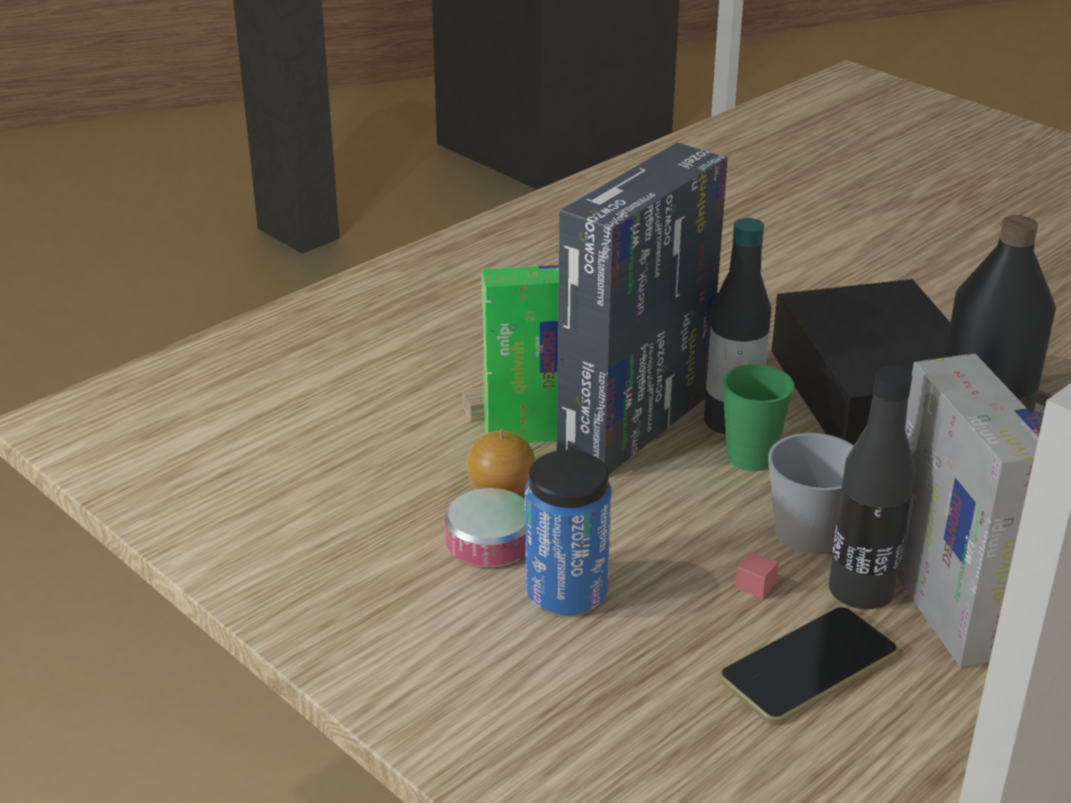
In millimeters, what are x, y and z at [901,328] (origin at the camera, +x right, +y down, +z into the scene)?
(391, -78, 1667)

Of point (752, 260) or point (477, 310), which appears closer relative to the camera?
point (752, 260)

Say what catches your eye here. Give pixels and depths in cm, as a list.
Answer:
- cup [804, 505]: 143.1 cm
- box [964, 499]: 129.1 cm

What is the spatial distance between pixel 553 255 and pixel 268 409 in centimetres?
46.7

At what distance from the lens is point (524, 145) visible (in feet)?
12.096

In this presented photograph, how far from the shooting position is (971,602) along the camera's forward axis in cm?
130.4

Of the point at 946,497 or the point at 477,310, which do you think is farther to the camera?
the point at 477,310

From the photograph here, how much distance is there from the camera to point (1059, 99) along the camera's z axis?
4190 millimetres

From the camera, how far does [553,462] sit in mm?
1360

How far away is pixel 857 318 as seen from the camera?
168.4 centimetres

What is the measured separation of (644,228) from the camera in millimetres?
1460

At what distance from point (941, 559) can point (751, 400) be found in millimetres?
265

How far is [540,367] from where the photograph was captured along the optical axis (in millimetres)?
1571

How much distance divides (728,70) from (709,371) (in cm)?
195.8

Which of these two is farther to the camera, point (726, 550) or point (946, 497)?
point (726, 550)

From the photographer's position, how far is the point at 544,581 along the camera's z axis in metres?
1.376

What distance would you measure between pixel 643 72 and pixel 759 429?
2.403 m

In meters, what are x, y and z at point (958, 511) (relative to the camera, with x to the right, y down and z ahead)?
(0.354, 0.092, 1.303)
